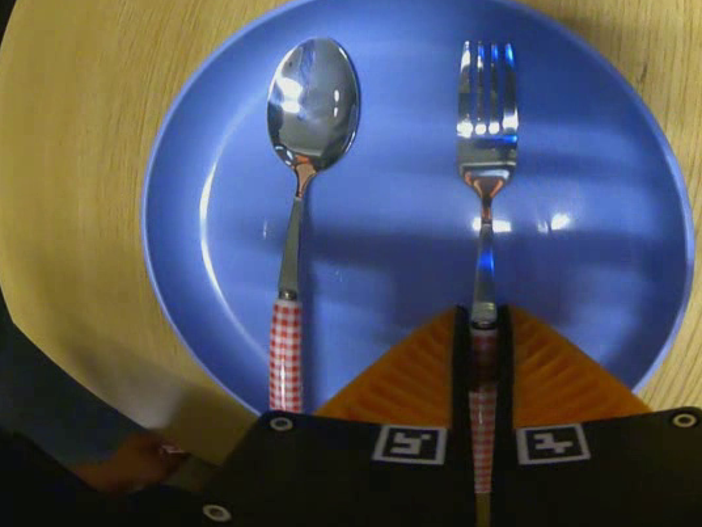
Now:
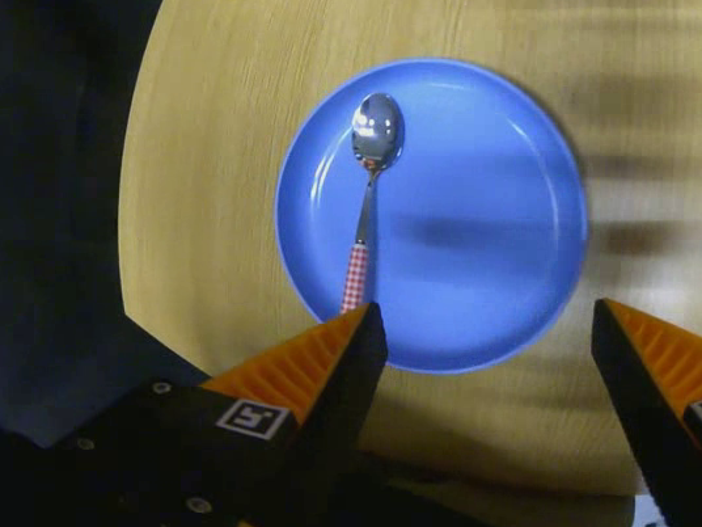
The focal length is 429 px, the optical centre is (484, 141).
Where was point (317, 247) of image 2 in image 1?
[217, 288]
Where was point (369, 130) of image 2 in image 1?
[302, 105]
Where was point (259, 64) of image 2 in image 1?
out of view
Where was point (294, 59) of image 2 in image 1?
out of view
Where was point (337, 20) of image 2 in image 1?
out of view
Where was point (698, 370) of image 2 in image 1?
on the gripper
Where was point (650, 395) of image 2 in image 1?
on the gripper
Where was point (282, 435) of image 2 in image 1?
on the gripper
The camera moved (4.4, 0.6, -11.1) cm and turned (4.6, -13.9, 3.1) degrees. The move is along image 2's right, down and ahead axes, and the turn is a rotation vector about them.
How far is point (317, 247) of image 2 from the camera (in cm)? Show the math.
Match in image 1: (217, 288)
Lens distortion: too large to triangulate
Depth ≈ 27.8 cm
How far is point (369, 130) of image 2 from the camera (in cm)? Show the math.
Match in image 1: (302, 105)
Lens distortion: too large to triangulate
Depth ≈ 27.3 cm
